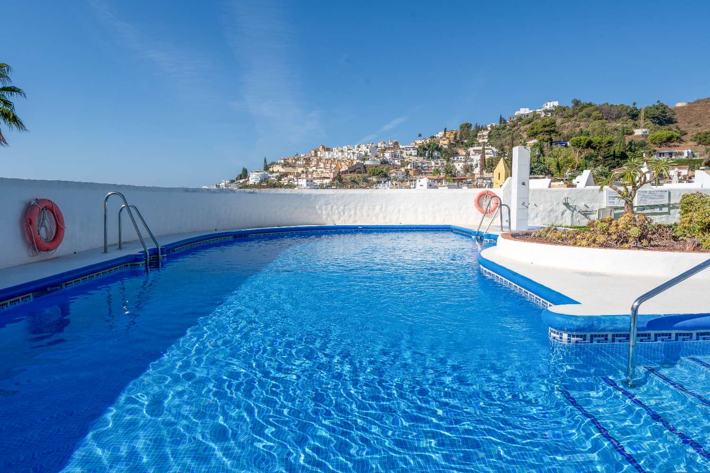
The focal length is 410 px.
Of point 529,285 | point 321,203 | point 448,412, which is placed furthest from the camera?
point 321,203

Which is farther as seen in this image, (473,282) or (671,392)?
(473,282)

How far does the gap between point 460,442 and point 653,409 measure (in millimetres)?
1346

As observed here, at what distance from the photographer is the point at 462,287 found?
5844 mm

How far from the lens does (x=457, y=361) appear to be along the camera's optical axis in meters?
3.46

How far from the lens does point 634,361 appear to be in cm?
306

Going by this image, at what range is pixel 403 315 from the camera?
466 cm

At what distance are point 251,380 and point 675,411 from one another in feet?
9.46

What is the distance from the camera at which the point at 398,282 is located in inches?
244

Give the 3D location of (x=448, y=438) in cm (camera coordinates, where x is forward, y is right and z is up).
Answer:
(238, 55, -117)

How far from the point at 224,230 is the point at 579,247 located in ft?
32.4

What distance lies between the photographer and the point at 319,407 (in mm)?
2752

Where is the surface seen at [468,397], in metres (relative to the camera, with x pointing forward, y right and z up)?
(2.87, 0.80, -1.13)

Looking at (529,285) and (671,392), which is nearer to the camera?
(671,392)

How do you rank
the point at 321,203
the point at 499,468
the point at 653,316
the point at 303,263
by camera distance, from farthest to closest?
the point at 321,203
the point at 303,263
the point at 653,316
the point at 499,468

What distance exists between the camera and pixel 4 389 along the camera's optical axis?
9.49ft

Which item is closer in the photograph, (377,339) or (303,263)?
(377,339)

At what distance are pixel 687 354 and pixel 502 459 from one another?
7.83 ft

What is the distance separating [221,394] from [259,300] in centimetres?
251

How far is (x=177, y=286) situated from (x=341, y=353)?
347 cm

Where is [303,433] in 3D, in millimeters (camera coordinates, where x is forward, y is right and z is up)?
(2457, -310, -1177)

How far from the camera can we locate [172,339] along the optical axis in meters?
3.93

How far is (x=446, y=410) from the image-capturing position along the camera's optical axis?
2.70m
